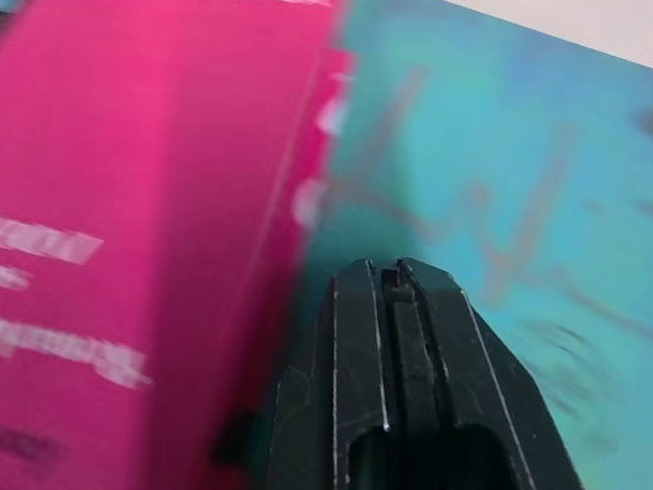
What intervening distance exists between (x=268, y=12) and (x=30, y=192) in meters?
0.064

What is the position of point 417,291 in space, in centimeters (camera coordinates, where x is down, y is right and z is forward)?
(0.7, 1.4, 7.5)

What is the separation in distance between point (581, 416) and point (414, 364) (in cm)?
4.7

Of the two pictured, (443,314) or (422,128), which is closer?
(443,314)

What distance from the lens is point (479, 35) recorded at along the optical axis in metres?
0.127

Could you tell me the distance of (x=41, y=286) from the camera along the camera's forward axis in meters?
0.083

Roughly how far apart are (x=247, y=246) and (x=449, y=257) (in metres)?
0.042

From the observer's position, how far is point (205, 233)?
0.089 metres

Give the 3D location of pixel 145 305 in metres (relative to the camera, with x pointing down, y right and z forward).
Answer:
(0.010, -0.030, 0.082)

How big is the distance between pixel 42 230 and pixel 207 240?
29mm

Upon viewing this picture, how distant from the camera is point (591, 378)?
0.093m

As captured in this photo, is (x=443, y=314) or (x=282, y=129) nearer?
(x=443, y=314)

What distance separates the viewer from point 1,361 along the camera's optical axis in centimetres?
8.0

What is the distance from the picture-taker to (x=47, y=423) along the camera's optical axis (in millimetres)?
74

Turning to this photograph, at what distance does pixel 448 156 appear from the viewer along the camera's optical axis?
0.112 meters

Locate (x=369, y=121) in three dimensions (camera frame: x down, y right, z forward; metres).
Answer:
(-0.028, 0.010, 0.110)

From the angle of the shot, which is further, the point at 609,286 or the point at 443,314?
the point at 609,286

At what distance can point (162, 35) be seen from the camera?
0.108m

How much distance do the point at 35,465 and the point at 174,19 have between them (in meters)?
0.092

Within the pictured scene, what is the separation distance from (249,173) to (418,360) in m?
0.050

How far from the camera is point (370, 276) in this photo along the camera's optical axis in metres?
0.078
